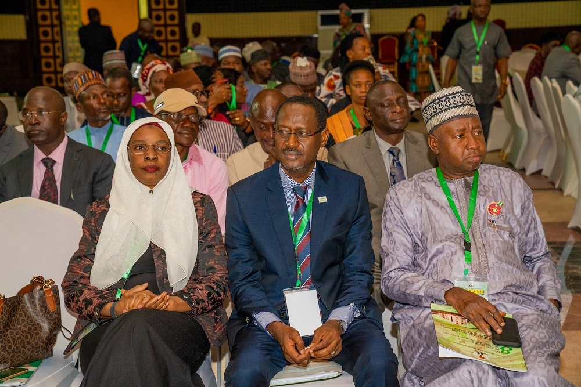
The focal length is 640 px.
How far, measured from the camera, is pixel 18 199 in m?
2.92

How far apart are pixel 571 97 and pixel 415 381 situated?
3.57m

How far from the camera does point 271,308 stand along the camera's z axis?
264 cm

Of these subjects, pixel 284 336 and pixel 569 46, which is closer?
pixel 284 336

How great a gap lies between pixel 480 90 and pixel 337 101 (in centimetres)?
263

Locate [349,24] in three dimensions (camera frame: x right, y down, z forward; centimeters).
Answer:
(100, -286, 1078)

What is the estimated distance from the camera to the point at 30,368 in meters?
2.62

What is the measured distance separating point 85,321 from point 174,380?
1.80 feet

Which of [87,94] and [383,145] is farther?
[87,94]

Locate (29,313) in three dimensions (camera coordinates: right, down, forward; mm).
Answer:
(-1067, 489, 2600)

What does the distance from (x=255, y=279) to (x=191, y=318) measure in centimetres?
32

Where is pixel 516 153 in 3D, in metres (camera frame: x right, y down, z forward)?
(3.00, -0.53, 8.43)

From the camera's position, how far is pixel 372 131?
11.9 feet

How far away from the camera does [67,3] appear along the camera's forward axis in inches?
522

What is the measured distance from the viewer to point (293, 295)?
2600 mm

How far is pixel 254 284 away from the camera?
271 cm

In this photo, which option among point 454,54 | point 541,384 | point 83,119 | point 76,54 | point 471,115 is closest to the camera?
point 541,384

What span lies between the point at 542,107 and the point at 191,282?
5.68m

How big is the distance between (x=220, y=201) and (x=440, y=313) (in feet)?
5.25

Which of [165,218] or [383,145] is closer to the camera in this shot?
[165,218]

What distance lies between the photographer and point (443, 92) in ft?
8.97

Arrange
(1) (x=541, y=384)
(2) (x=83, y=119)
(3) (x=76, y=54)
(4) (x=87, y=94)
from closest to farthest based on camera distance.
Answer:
1. (1) (x=541, y=384)
2. (4) (x=87, y=94)
3. (2) (x=83, y=119)
4. (3) (x=76, y=54)

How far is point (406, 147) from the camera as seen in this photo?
3.64 metres
